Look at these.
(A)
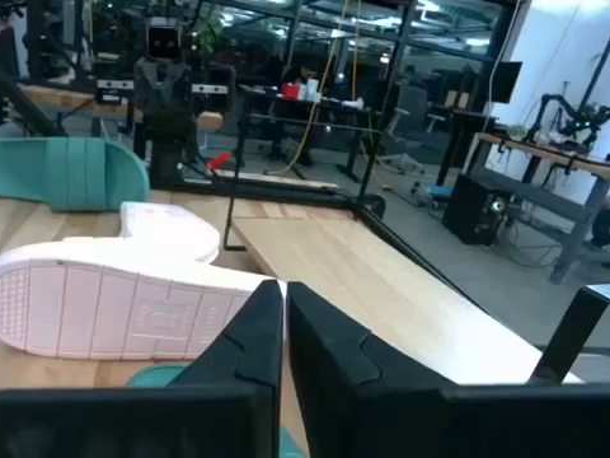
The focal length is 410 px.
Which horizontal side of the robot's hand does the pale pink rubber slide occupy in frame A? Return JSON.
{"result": "left"}

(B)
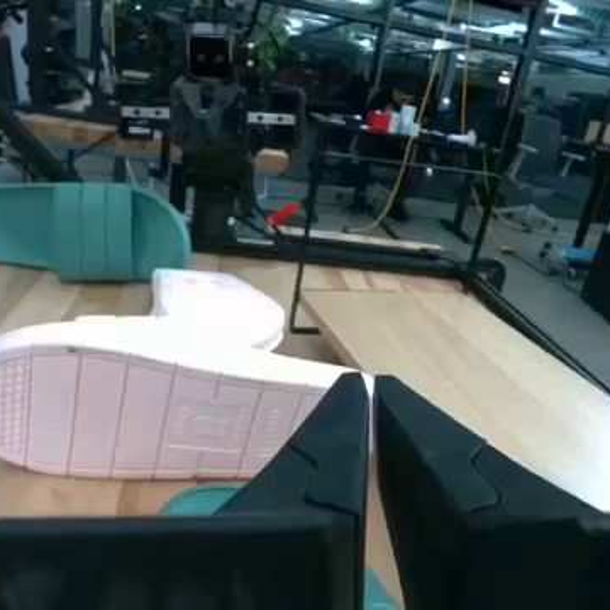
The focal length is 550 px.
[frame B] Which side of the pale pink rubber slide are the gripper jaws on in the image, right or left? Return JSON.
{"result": "right"}

